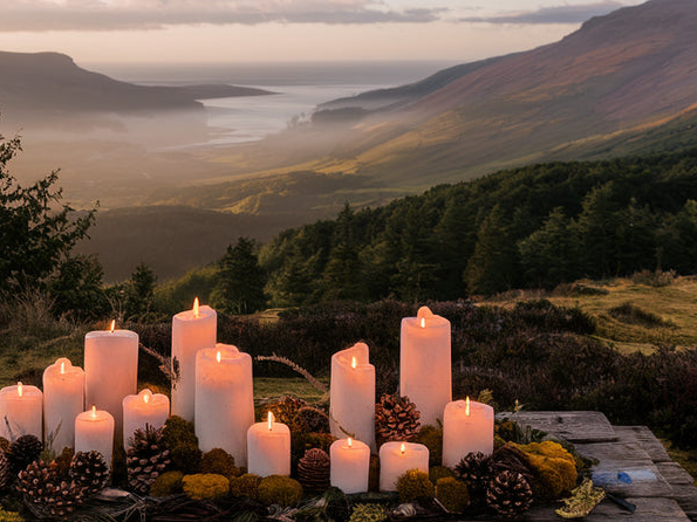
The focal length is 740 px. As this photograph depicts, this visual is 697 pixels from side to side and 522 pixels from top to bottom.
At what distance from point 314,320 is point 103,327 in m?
2.66

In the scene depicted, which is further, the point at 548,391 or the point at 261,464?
the point at 548,391

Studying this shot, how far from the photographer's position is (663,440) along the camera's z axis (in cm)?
631

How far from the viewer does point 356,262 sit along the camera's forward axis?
46330 millimetres

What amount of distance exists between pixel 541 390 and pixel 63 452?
5.13 metres

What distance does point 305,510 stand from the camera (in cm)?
242

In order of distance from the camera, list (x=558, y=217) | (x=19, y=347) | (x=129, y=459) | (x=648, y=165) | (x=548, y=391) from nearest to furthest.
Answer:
(x=129, y=459)
(x=548, y=391)
(x=19, y=347)
(x=558, y=217)
(x=648, y=165)

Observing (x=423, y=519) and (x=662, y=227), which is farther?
(x=662, y=227)

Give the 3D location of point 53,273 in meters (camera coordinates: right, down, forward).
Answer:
(-4.81, 0.20, 11.59)

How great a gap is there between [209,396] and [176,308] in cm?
1481

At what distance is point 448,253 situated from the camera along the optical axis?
193ft

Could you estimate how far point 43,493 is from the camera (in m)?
2.35

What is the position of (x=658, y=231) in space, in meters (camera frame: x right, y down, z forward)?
(20.35, -1.97, 53.22)

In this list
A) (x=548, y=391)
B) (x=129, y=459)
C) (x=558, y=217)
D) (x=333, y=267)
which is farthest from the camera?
(x=558, y=217)

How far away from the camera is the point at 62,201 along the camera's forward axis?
11.7m

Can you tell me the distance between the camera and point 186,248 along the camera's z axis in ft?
222

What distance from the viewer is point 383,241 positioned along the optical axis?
53.9 metres

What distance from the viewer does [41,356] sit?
8.37m

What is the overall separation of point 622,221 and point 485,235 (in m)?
8.85

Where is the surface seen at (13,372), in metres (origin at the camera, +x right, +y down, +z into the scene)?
(-3.75, 1.26, 7.89)

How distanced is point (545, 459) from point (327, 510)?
0.84 metres

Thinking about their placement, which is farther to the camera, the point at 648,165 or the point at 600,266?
the point at 648,165

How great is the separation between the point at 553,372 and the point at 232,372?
17.7 ft
